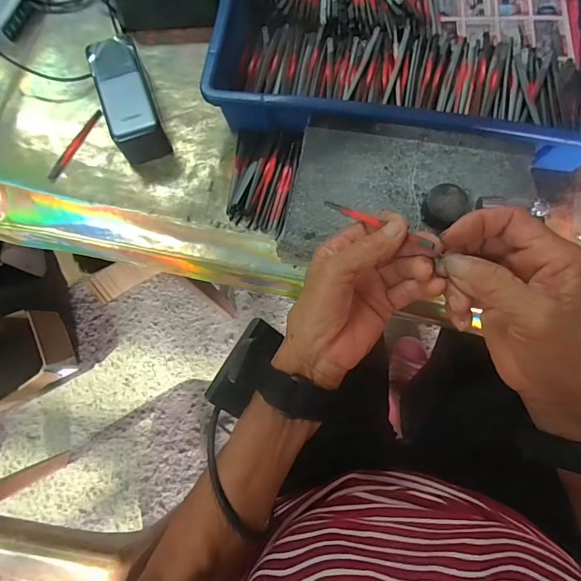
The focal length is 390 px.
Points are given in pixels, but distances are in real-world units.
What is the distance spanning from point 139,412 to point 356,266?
836 millimetres

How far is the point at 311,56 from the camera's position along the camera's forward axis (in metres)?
0.439

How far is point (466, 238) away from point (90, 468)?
3.154 feet

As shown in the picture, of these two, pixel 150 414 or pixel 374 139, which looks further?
pixel 150 414

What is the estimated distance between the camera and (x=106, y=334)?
949 mm

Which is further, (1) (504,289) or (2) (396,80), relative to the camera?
(2) (396,80)

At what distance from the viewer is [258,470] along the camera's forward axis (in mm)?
256

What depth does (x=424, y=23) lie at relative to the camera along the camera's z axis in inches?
18.22

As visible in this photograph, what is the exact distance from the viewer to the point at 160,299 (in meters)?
0.960

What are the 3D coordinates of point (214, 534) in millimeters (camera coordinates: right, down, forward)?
(-49, 157, 250)

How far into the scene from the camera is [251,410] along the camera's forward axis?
0.256 meters

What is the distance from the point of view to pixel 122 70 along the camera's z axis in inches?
16.58

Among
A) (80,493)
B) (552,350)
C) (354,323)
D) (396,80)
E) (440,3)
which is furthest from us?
(80,493)

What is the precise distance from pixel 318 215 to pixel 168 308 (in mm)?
671

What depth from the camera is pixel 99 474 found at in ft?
2.890

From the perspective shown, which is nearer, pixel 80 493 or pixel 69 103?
pixel 69 103

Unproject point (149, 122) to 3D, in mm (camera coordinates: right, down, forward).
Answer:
(-152, -181, 417)

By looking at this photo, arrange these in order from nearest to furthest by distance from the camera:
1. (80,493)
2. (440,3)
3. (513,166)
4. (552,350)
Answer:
(552,350), (513,166), (440,3), (80,493)

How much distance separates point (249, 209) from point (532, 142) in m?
0.292

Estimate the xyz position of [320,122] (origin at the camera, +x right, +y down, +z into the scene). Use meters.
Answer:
(0.031, -0.170, 0.393)

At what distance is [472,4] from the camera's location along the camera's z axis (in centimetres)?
48.0

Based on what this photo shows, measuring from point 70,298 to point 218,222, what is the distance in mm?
709

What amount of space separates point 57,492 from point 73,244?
0.688m
